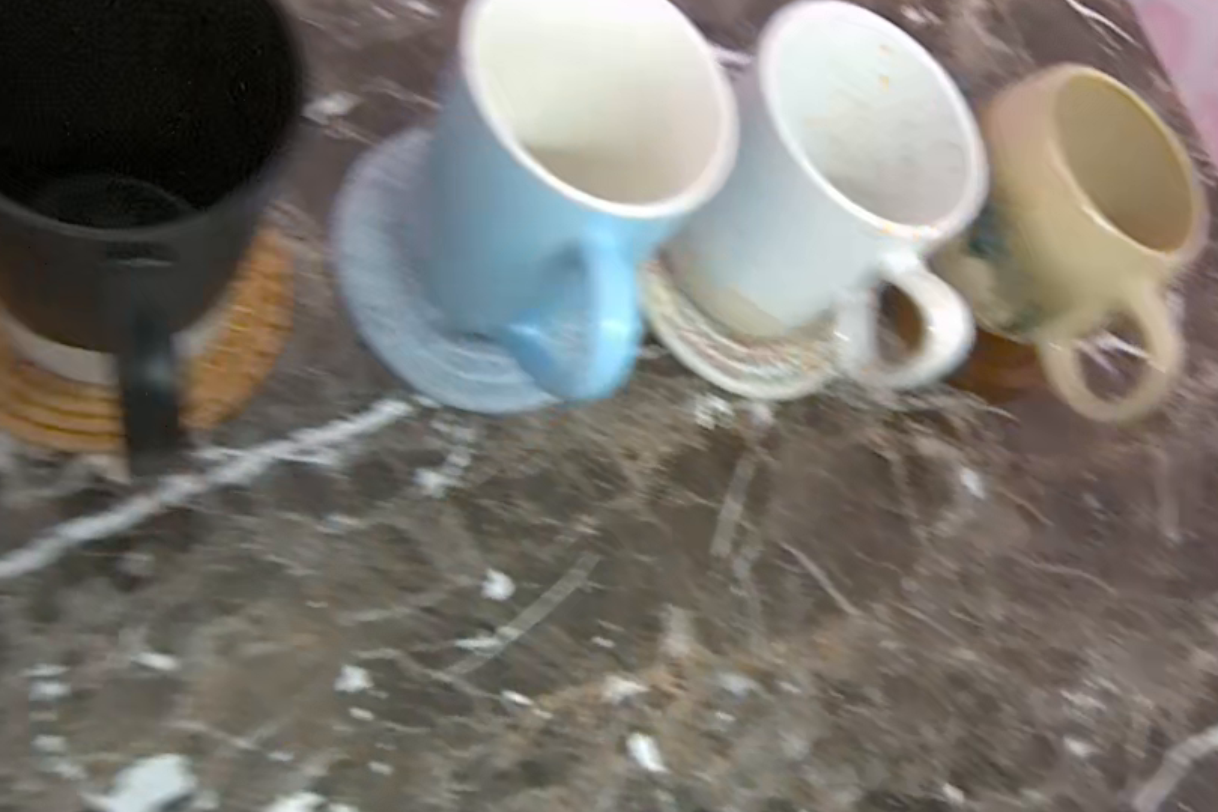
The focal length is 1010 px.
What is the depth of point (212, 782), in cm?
27.2
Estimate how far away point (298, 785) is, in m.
0.28
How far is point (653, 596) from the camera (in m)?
0.35
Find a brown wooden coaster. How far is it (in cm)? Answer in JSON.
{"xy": [59, 412], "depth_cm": 29.2}
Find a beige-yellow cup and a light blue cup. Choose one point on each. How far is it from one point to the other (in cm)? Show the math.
Beige-yellow cup: at (1072, 254), depth ≈ 38.7 cm
Light blue cup: at (521, 268), depth ≈ 29.8 cm
Gap in the image plane ≈ 20.5 cm
Depth gap = 38.7 − 29.8 = 8.9 cm
Total distance = √(gap in the image plane² + depth gap²) = √(20.5² + 8.9²) = 22.3 cm
